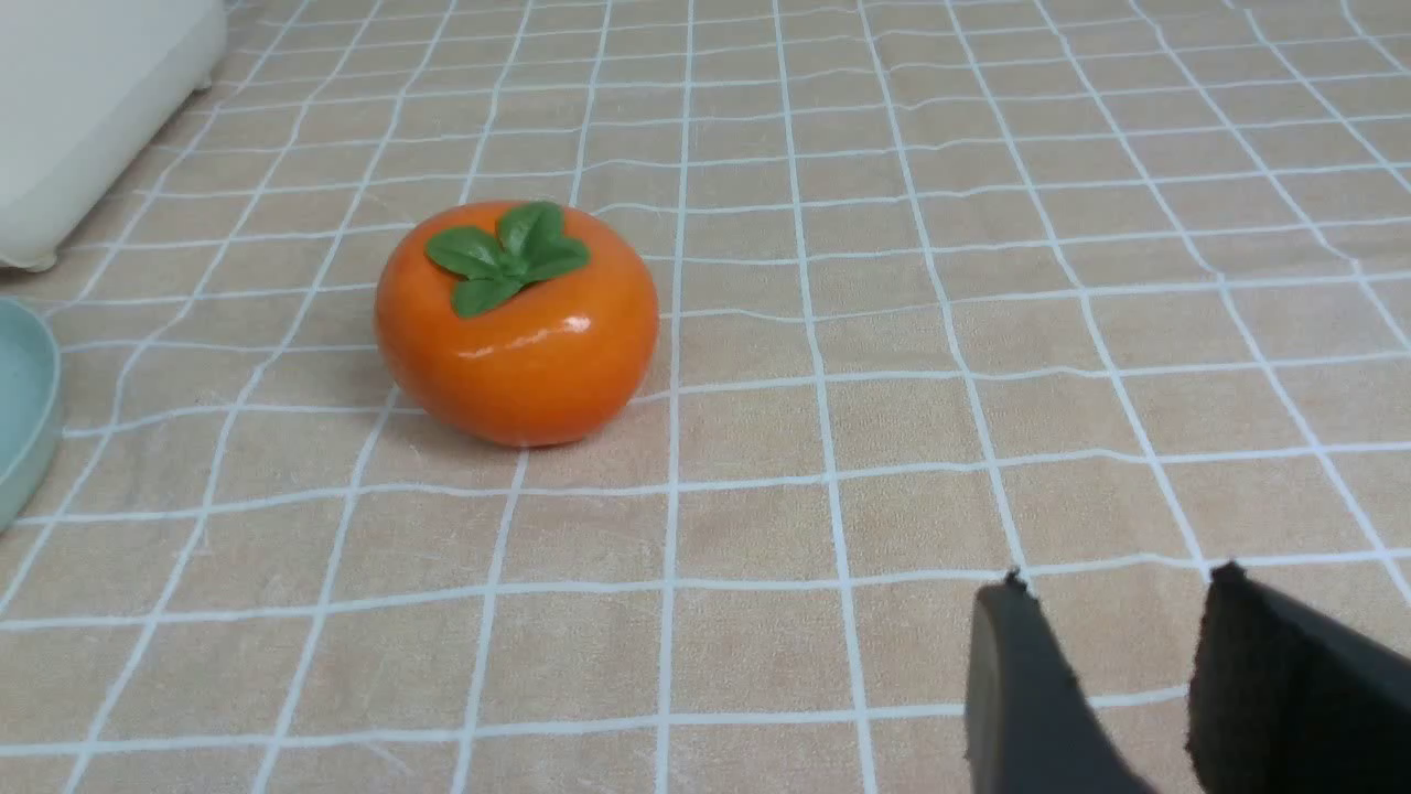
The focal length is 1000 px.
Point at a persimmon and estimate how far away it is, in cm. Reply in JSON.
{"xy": [516, 320], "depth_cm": 28.0}
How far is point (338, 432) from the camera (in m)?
0.327
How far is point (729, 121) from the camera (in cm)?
46.9
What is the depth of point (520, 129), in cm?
48.1
